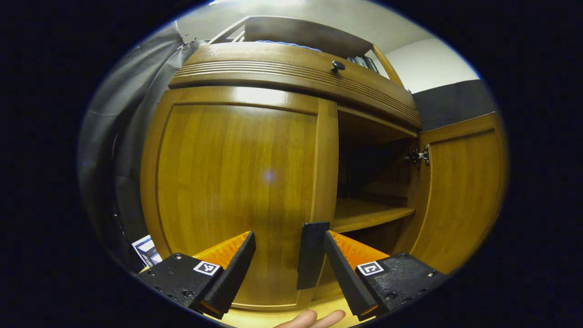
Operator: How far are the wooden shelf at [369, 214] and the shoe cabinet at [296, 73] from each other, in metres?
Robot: Around 0.327 metres.
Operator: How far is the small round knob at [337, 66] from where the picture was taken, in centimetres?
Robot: Around 19.8 centimetres.
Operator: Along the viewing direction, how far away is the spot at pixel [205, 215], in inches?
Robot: Around 5.9 inches.
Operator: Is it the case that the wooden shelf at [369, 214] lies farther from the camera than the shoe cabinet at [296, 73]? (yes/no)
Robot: Yes.
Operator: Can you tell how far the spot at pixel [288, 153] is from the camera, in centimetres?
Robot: Around 18.3 centimetres.
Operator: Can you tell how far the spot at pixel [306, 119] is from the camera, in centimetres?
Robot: Around 19.3 centimetres.
